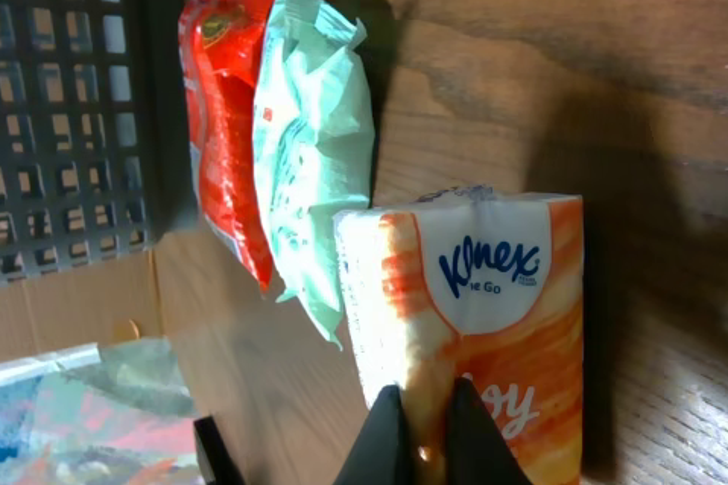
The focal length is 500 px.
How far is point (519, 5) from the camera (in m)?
0.12
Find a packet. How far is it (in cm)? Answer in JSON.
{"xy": [462, 260], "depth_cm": 8.7}
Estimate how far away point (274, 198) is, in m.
0.20
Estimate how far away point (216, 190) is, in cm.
25.1
